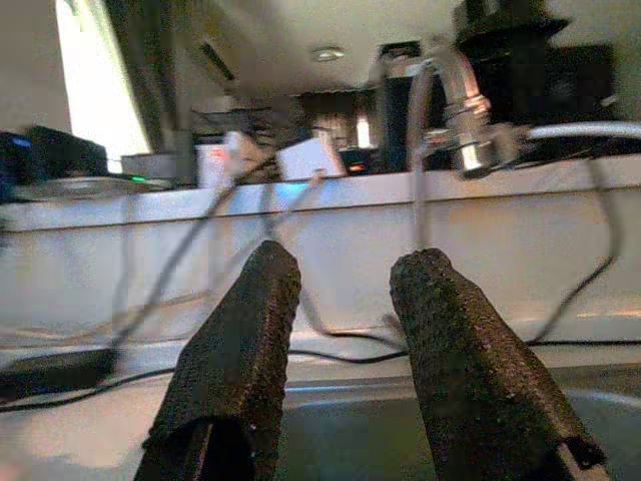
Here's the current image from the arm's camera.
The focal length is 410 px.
depth offset point x=126, y=265 relative to point x=230, y=295 (meters): 0.45
Distance (point x=613, y=186, point x=59, y=260) (meters): 0.72
point x=59, y=260 camera depth (meters): 0.54
point x=316, y=318 camera range (meters): 0.53
distance from camera to point x=613, y=186 (meters): 0.48
